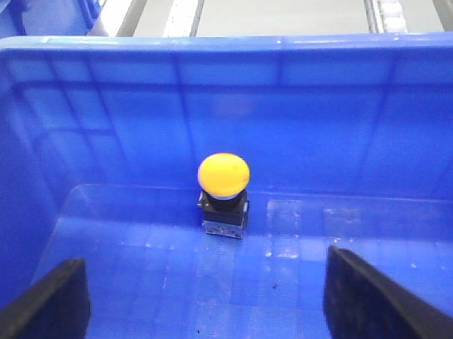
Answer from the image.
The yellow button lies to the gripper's right.
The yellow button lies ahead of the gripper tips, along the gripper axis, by 18.6 centimetres.
